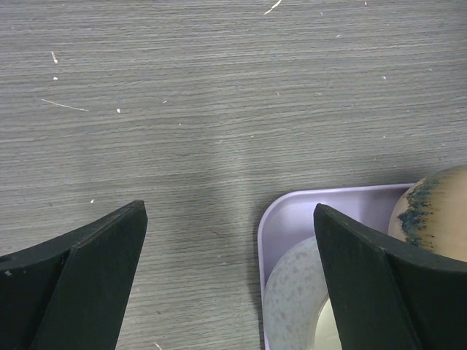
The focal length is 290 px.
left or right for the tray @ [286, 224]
Right.
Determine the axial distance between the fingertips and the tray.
3 cm.
